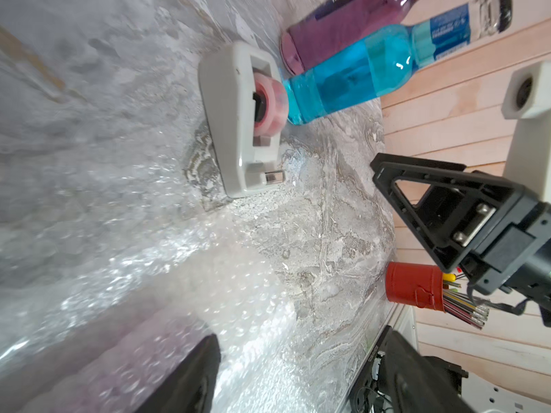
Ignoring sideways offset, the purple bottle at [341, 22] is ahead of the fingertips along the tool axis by 23 cm.
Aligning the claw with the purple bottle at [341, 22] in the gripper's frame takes 4 cm right and 14 cm up.
